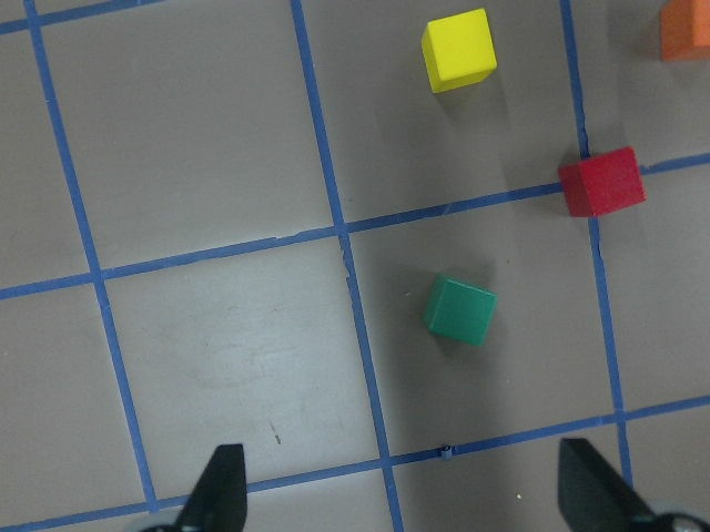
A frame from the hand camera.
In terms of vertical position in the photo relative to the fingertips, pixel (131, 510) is further down.
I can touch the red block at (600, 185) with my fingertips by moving 19.3cm right, 9.6cm up and 29.5cm forward.
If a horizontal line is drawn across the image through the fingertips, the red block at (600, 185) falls above it.
